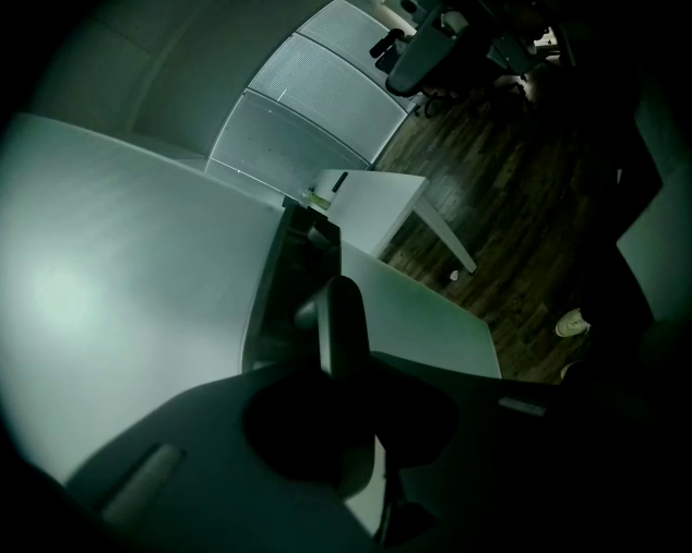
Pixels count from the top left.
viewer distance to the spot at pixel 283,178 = 2.15 metres
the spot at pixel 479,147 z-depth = 0.93 metres
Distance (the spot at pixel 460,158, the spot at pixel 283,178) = 2.26 metres
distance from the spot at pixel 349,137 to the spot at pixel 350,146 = 0.14 metres
